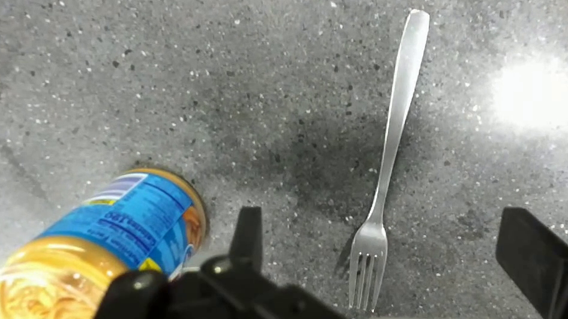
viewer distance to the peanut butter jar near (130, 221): 241 mm
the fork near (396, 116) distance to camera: 268 mm
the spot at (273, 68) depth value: 272 mm
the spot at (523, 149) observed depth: 262 mm
